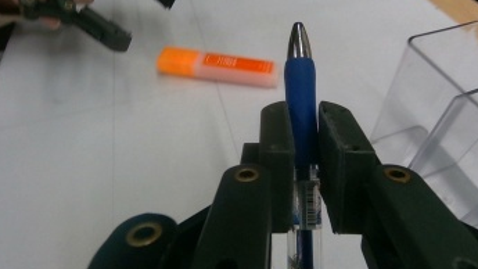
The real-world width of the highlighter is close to 24 mm.
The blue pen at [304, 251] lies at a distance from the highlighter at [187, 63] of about 228 mm.
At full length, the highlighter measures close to 113 mm.
